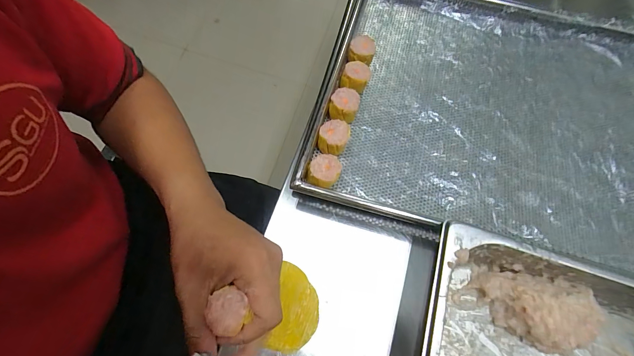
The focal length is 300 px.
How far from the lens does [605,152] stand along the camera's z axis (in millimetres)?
406

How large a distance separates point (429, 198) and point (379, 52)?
0.790ft

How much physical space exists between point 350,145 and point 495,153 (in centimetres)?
19.9

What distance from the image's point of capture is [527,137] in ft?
1.357

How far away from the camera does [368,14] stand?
0.495 metres

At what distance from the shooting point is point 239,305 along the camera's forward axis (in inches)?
8.41

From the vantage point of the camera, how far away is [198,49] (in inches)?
54.33

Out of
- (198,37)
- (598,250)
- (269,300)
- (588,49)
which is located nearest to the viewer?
(269,300)

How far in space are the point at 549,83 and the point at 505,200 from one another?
230 millimetres

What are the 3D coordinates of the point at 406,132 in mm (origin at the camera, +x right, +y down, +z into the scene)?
(121, -62, 405)

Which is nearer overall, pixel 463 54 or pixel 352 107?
pixel 352 107

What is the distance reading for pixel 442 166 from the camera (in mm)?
388

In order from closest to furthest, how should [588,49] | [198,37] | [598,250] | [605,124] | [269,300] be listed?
[269,300] < [598,250] < [605,124] < [588,49] < [198,37]

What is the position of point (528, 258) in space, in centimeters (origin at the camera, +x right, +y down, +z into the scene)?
(22.6, 8.6, 31.9)

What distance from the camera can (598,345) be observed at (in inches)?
13.51

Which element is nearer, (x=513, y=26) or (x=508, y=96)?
(x=508, y=96)

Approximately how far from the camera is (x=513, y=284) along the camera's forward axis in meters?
0.330

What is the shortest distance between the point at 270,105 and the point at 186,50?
0.453 m

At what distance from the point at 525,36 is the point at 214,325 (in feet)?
1.956

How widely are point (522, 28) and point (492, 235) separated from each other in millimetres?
383

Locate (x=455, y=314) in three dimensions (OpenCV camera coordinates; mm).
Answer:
(159, 157, 347)

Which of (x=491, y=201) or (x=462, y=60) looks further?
(x=462, y=60)

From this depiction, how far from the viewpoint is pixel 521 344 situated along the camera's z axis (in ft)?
1.112
